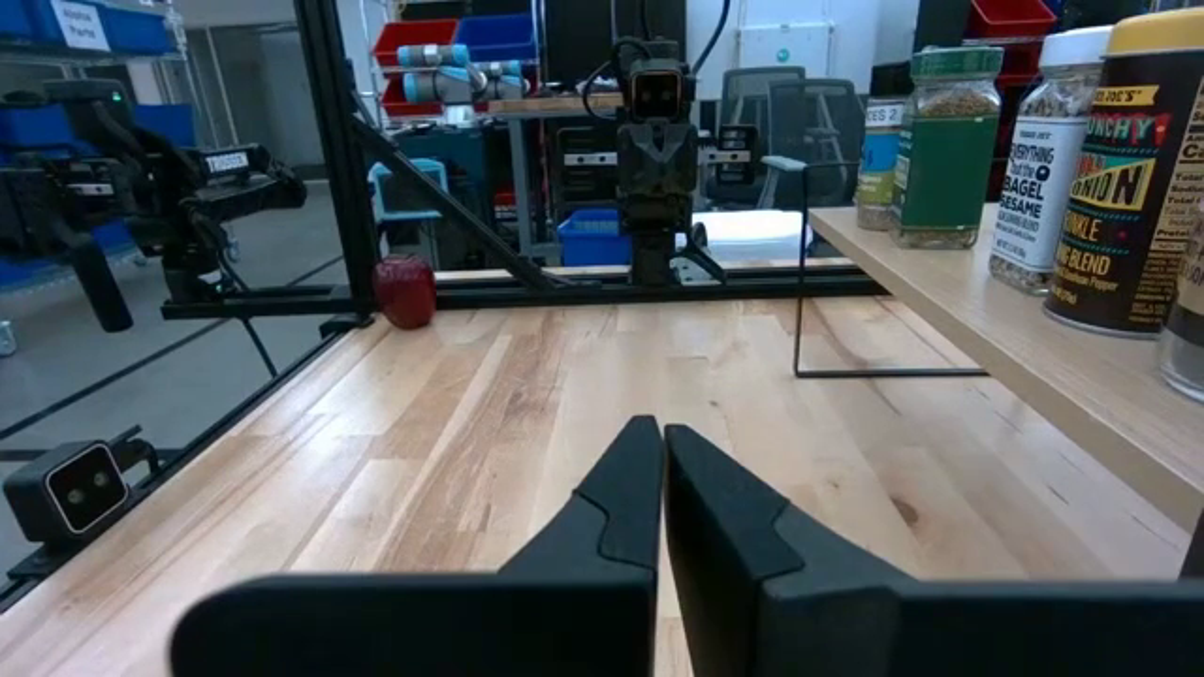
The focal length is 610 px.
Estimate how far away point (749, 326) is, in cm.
66.5
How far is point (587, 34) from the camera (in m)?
2.849
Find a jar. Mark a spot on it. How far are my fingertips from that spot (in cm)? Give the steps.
Where the fingertips would meet: at (665, 447), depth ~ 10.9 cm
Jar: at (950, 113), depth ~ 32.9 cm
Ahead = object depth - fingertip depth = 32.9 - 10.9 = 22.0 cm
Right of the fingertips ~ 17.7 cm
Down from the fingertips ~ -14.3 cm
Distance = sqrt(ahead**2 + right**2 + down**2) = sqrt(22.0**2 + 17.7**2 + (-14.3)**2) = 31.7 cm
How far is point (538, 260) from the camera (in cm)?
280.0
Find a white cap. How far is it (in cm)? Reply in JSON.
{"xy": [1077, 47], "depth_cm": 24.3}
